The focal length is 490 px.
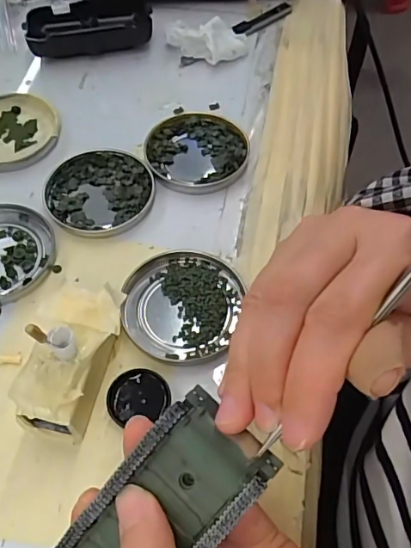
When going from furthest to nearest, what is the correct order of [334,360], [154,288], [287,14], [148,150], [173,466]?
[287,14] > [148,150] > [154,288] > [173,466] > [334,360]

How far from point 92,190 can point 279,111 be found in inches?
6.59

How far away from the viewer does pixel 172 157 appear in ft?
1.278

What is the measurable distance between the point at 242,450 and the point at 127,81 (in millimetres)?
366

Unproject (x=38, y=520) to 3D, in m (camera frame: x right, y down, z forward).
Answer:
(-0.087, 0.128, 0.243)

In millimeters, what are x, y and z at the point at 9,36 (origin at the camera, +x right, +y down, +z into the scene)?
(-184, -221, 466)

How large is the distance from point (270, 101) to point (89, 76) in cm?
16.2

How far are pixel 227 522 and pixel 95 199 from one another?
10.44 inches

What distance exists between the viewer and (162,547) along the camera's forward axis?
0.157 metres

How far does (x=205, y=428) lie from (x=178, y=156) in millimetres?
262

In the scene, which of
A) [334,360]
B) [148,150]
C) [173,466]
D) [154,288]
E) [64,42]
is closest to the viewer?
[334,360]

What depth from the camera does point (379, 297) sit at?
0.157 metres

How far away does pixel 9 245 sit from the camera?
339 mm

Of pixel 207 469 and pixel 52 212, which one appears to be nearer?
pixel 207 469

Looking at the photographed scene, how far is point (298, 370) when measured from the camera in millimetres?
158

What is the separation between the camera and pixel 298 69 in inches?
17.37

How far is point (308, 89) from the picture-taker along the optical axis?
431 mm

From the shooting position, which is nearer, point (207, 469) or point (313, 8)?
point (207, 469)

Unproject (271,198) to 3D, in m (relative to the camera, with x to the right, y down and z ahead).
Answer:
(0.047, -0.054, 0.359)

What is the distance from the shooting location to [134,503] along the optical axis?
0.169 meters

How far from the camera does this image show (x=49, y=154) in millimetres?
401

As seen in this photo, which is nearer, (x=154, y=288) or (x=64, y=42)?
(x=154, y=288)

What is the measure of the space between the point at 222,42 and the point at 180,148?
11.7cm
